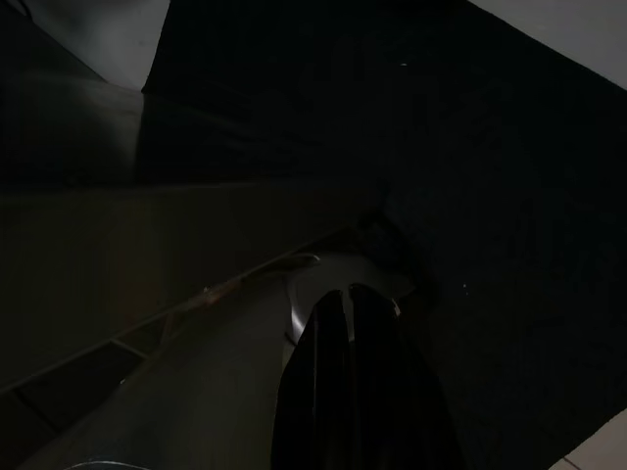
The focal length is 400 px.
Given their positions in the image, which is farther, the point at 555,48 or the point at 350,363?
the point at 555,48

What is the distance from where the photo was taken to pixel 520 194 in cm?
59.2

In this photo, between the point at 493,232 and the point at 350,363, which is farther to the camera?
the point at 493,232

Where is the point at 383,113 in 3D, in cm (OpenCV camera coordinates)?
(11.2, -18.9, 63.4)

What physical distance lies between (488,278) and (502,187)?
14.1 centimetres

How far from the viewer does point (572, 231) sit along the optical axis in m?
0.575

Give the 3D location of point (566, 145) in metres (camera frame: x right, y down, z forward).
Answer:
(0.359, -0.122, 0.560)

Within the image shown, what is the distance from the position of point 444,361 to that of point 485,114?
1.291 ft

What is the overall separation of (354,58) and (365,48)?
23 mm

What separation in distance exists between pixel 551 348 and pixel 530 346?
2.8 cm

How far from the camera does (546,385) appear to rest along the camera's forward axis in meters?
0.603

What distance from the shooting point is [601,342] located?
57.0 cm

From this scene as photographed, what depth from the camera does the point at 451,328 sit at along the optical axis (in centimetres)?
63.5

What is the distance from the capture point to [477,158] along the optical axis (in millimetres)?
604

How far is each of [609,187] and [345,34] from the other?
44.8 centimetres

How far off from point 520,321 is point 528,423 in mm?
160

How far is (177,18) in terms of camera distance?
73.1 cm

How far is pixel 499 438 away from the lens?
0.628 m

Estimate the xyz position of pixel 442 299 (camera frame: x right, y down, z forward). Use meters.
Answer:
(0.206, 0.108, 0.635)

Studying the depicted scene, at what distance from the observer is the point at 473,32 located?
23.16 inches
